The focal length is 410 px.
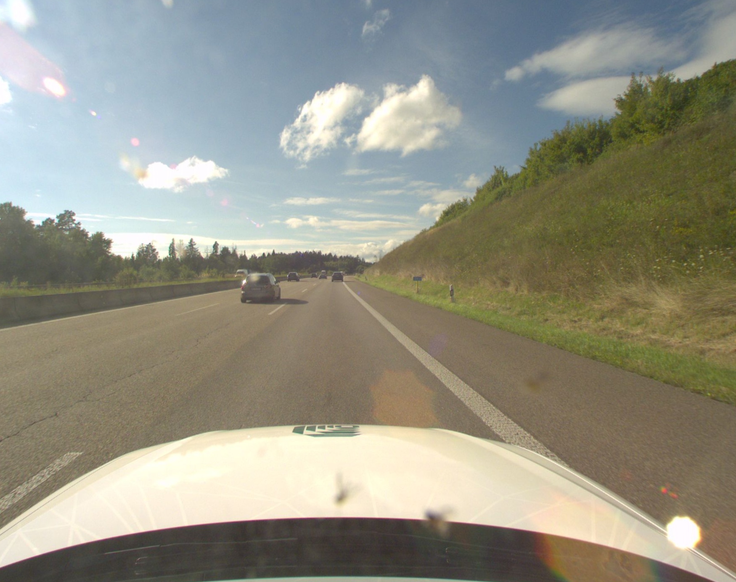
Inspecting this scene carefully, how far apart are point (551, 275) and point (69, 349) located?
53.3 feet

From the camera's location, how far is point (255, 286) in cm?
1899

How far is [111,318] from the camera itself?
1344cm

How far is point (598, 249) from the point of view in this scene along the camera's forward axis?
50.6 ft

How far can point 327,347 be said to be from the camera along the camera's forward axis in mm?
8331

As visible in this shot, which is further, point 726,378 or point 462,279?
point 462,279

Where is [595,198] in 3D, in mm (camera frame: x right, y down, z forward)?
(12516, -5146, 24309)

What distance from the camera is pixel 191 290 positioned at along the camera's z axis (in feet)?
98.3

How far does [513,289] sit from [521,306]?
2.74 m

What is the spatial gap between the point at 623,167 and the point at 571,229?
8431 mm

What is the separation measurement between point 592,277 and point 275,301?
46.3ft

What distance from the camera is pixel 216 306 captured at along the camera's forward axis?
18248mm

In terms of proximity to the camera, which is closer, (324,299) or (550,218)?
(324,299)

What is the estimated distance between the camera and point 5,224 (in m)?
67.5

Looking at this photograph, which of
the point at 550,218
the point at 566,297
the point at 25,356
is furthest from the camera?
the point at 550,218

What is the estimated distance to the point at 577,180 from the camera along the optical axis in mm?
31615

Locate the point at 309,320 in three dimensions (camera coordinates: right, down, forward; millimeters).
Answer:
(-1955, 913, 13112)

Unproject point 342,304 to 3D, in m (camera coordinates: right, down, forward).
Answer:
(-1.30, 0.60, 19.39)

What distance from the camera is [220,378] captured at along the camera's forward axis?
230 inches

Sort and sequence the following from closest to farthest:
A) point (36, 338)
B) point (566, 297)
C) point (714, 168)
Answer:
point (36, 338), point (566, 297), point (714, 168)

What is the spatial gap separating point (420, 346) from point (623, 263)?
903 cm

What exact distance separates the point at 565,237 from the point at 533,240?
160 inches

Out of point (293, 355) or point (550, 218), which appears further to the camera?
point (550, 218)
